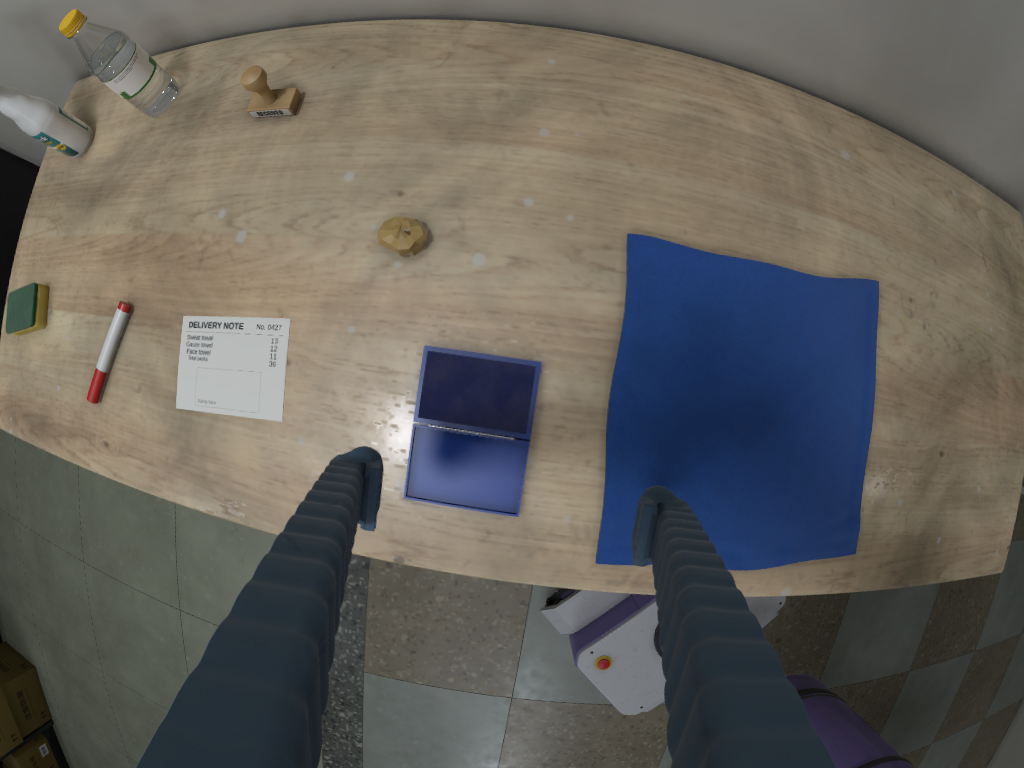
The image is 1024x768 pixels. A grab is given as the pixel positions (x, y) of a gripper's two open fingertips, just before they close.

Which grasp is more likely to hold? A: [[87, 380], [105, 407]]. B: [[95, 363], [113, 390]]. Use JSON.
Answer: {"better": "B", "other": "off_balance"}

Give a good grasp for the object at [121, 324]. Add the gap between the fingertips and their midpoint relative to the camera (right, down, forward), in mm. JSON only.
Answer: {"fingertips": [[101, 340], [124, 364]], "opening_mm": 59, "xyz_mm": [-497, -40, 440]}

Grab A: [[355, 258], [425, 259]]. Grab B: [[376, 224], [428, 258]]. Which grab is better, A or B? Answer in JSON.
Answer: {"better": "B", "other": "slips"}

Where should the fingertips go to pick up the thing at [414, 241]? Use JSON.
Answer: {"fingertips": [[399, 267], [408, 213]]}

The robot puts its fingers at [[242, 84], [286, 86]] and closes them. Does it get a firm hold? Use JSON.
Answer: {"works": true}

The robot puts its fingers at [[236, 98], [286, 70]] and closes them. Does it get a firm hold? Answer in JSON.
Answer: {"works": true}

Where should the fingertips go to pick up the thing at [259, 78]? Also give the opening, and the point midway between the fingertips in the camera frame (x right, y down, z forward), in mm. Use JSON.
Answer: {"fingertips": [[238, 97], [286, 75]], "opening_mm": 63, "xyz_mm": [-277, -330, 400]}

